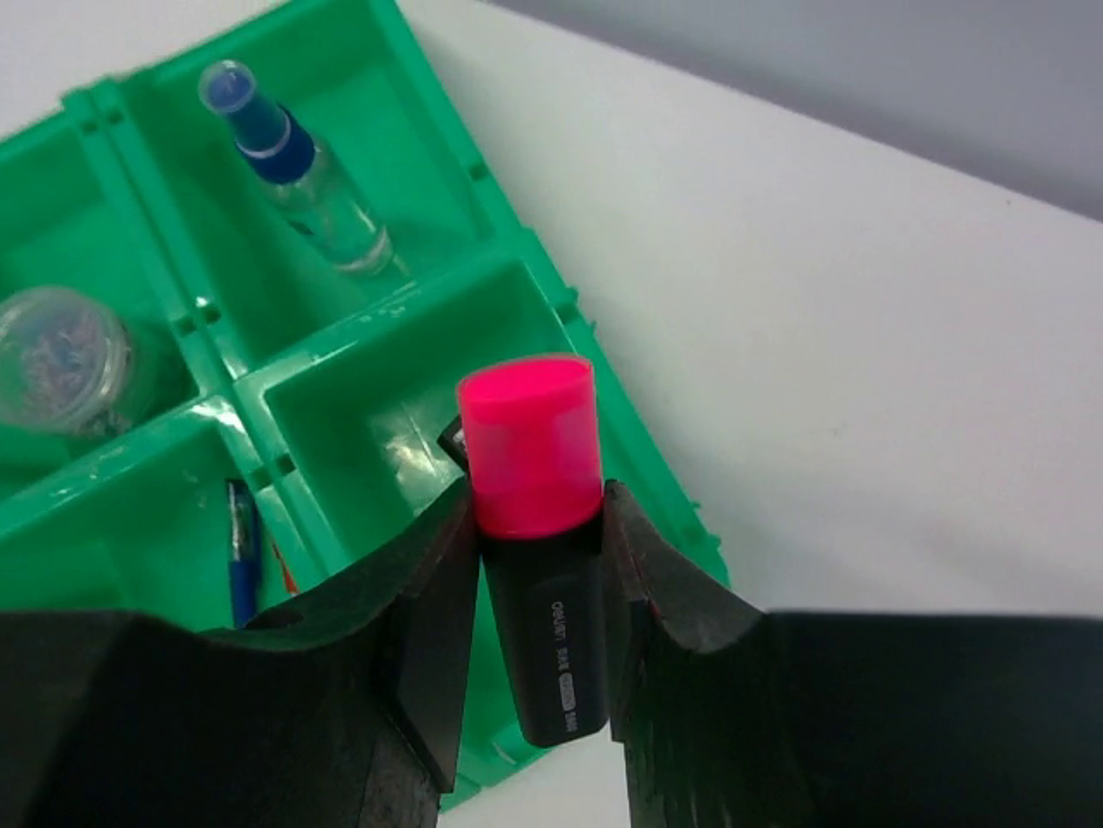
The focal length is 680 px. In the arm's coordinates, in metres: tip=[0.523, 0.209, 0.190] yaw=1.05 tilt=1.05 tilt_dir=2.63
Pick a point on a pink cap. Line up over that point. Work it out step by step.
Pink cap: at (528, 440)
Going straight down, the gripper lands at: (540, 496)
Offset right in the image ~ 0.000 m
Offset up in the image ~ 0.008 m
Image right, in the arm's axes = (cos(yaw), sin(yaw)) = (cos(1.05), sin(1.05)) = (0.498, 0.867)
Image up, in the arm's axes = (-sin(yaw), cos(yaw)) = (-0.867, 0.498)
Move = offset right * image right + offset up * image up = 0.000 * (0.498, 0.867) + 0.008 * (-0.867, 0.498) = (-0.007, 0.004) m
Target = tip + move = (0.523, 0.209) + (-0.007, 0.004) = (0.516, 0.213) m
Distance to move = sqrt((-0.007)**2 + 0.004**2) = 0.008 m
Already lined up (within 0.02 m)? 0.008 < 0.02, so yes
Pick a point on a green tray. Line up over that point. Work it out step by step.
Green tray: at (641, 463)
Going straight down, the gripper lands at: (540, 496)
Offset right in the image ~ 0.031 m
Offset up in the image ~ 0.016 m
Image right, in the arm's axes = (cos(yaw), sin(yaw)) = (cos(1.05), sin(1.05)) = (0.498, 0.867)
Image up, in the arm's axes = (-sin(yaw), cos(yaw)) = (-0.867, 0.498)
Move = offset right * image right + offset up * image up = 0.031 * (0.498, 0.867) + 0.016 * (-0.867, 0.498) = (0.002, 0.035) m
Target = tip + move = (0.523, 0.209) + (0.002, 0.035) = (0.525, 0.244) m
Distance to move = sqrt(0.002**2 + 0.035**2) = 0.035 m
Already lined up (within 0.02 m)? 0.035 >= 0.02, so no
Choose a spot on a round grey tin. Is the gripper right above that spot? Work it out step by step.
Round grey tin: at (59, 356)
Going straight down, the gripper lands at: (540, 496)
Offset right in the image ~ -0.195 m
Offset up in the image ~ 0.059 m
Image right, in the arm's axes = (cos(yaw), sin(yaw)) = (cos(1.05), sin(1.05)) = (0.498, 0.867)
Image up, in the arm's axes = (-sin(yaw), cos(yaw)) = (-0.867, 0.498)
Move = offset right * image right + offset up * image up = -0.195 * (0.498, 0.867) + 0.059 * (-0.867, 0.498) = (-0.148, -0.140) m
Target = tip + move = (0.523, 0.209) + (-0.148, -0.140) = (0.375, 0.069) m
Distance to move = sqrt((-0.148)**2 + (-0.140)**2) = 0.204 m
Lined up (within 0.02 m)? 0.204 >= 0.02, so no
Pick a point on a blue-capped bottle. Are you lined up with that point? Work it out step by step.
Blue-capped bottle: at (290, 161)
Going straight down, the gripper lands at: (540, 496)
Offset right in the image ~ -0.089 m
Offset up in the image ~ 0.116 m
Image right, in the arm's axes = (cos(yaw), sin(yaw)) = (cos(1.05), sin(1.05)) = (0.498, 0.867)
Image up, in the arm's axes = (-sin(yaw), cos(yaw)) = (-0.867, 0.498)
Move = offset right * image right + offset up * image up = -0.089 * (0.498, 0.867) + 0.116 * (-0.867, 0.498) = (-0.145, -0.019) m
Target = tip + move = (0.523, 0.209) + (-0.145, -0.019) = (0.378, 0.190) m
Distance to move = sqrt((-0.145)**2 + (-0.019)**2) = 0.146 m
Lined up (within 0.02 m)? 0.146 >= 0.02, so no
